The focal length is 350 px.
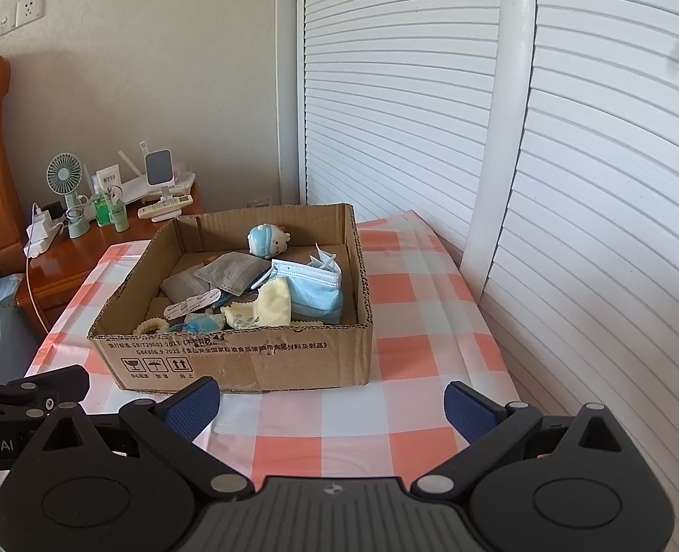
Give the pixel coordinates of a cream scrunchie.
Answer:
[152,327]

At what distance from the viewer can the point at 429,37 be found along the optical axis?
0.442m

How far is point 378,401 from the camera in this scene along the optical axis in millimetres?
297

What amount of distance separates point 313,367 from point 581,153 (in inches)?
12.90

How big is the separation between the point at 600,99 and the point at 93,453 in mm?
397

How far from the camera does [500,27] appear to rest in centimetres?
29.1

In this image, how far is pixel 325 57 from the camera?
0.760m

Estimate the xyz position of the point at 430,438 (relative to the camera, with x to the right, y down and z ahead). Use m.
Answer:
(0.077, 0.134, 0.264)

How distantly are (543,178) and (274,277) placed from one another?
1.021 feet

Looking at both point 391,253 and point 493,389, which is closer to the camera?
point 493,389

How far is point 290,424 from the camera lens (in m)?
0.278

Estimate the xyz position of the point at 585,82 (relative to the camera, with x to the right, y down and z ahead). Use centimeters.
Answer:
(23.3, -18.9, 23.4)

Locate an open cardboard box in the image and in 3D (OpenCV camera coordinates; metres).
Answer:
[270, 359], at (-0.056, 0.067, 0.274)

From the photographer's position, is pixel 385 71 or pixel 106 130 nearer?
pixel 385 71

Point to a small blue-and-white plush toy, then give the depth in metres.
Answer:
[268,240], 0.438 metres

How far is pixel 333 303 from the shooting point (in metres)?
0.337

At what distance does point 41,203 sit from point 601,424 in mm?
1189

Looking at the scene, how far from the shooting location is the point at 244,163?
3.400 feet

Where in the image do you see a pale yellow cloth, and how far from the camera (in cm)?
[265, 303], 34.2 cm

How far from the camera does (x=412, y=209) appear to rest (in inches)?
24.70

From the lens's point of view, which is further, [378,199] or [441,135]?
[378,199]
